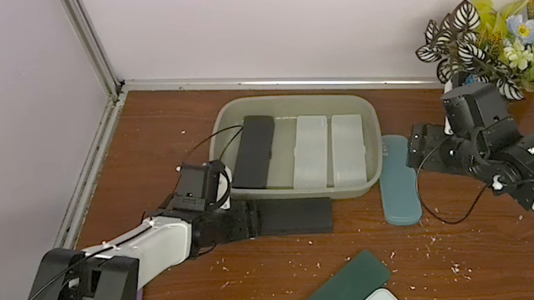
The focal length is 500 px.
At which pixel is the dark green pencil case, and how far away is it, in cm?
(354, 285), 89.8 cm
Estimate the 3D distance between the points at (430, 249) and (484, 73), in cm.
35.6
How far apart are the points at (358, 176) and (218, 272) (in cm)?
33.2
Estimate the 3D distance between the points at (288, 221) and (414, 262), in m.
0.252
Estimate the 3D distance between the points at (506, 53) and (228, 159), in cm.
61.1
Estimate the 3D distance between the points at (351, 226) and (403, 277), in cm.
14.0
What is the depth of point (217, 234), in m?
0.815
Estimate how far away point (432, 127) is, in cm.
69.7
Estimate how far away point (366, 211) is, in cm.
100.9
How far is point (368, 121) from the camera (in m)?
1.113
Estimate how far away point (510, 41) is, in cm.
96.6
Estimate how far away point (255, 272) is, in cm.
93.1
